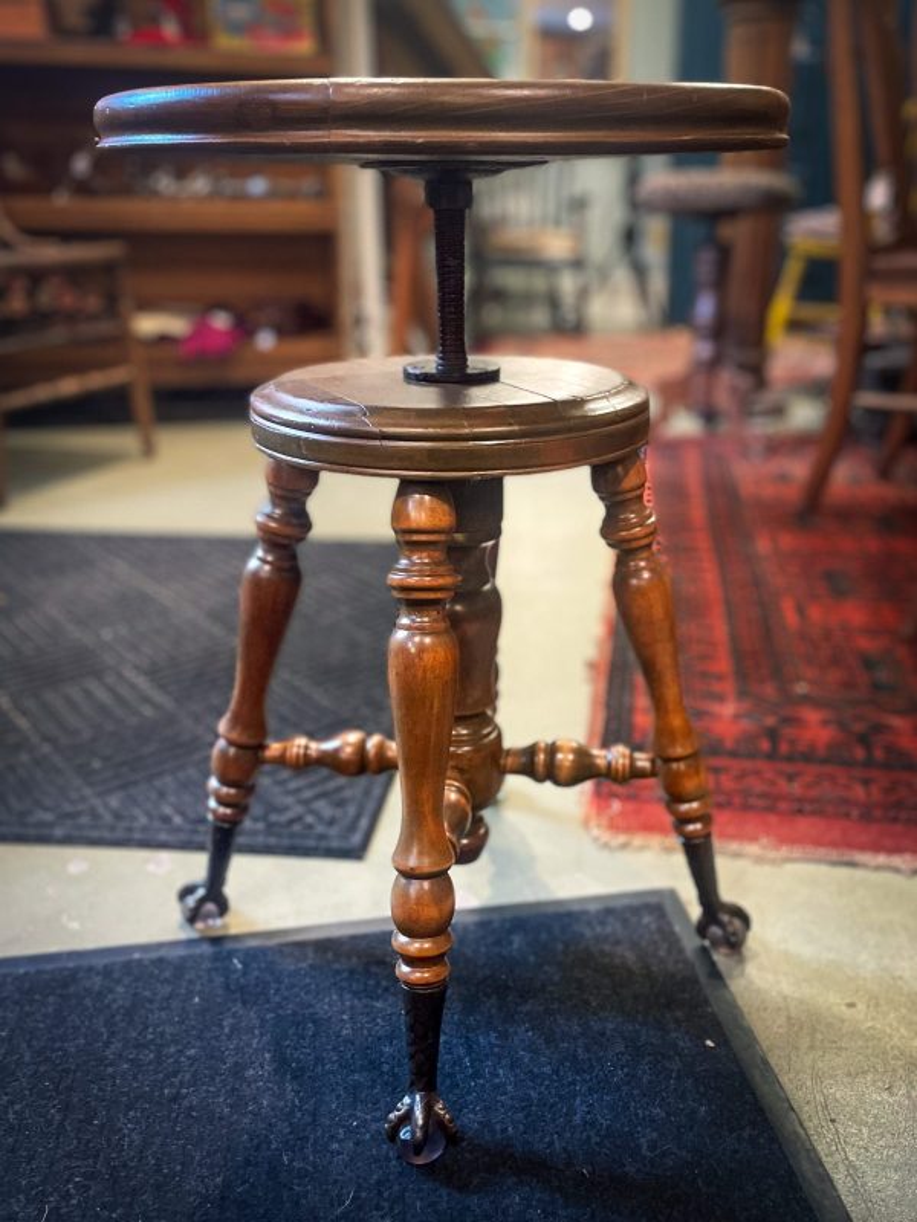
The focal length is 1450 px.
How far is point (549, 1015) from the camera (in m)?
0.827
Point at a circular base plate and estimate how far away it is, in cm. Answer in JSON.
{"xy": [457, 379], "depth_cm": 75.9}
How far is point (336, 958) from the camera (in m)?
0.873
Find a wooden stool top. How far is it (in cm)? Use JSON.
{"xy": [443, 121], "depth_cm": 62.6}
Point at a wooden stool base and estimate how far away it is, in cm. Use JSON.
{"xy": [454, 726], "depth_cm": 81.6}
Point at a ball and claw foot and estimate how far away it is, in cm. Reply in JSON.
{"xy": [421, 1128], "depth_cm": 72.4}
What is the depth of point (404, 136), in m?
0.629
